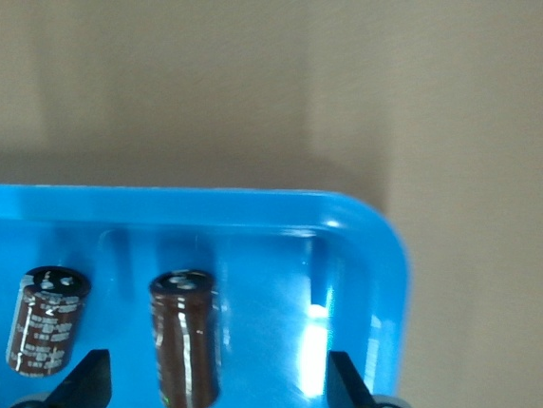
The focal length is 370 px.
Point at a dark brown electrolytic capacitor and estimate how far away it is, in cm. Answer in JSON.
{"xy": [185, 340], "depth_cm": 15.8}
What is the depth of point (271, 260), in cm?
17.4
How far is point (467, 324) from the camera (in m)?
0.174
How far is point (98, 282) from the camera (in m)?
0.188
